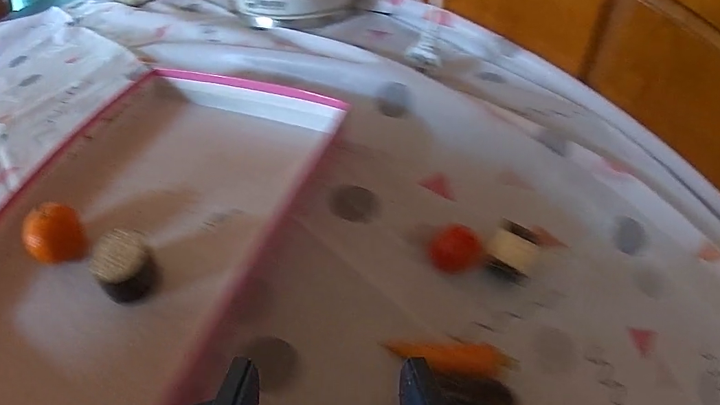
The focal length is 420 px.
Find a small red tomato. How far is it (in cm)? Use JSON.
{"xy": [457, 248], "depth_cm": 23.8}
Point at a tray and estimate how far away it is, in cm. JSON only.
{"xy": [64, 375], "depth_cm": 19.3}
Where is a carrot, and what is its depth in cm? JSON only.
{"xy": [484, 359], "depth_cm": 19.9}
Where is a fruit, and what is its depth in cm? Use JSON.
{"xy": [53, 236], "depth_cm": 21.7}
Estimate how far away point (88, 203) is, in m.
0.27
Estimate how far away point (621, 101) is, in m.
0.34
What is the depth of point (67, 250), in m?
0.23
